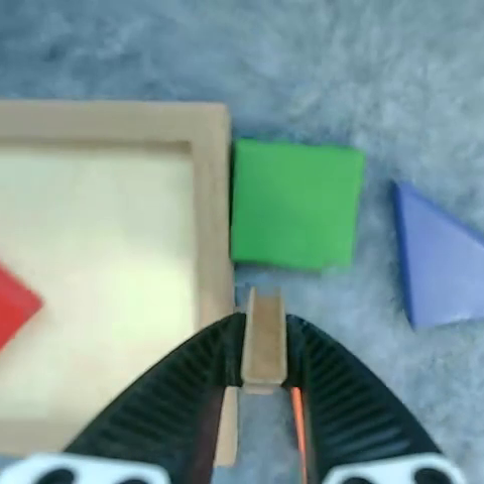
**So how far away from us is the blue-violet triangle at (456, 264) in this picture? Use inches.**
Around 5 in.

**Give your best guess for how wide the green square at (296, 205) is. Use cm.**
Maybe 4 cm.

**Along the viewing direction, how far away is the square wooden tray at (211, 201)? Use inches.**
5 in or so.

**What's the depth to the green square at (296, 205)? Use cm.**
13 cm or so.

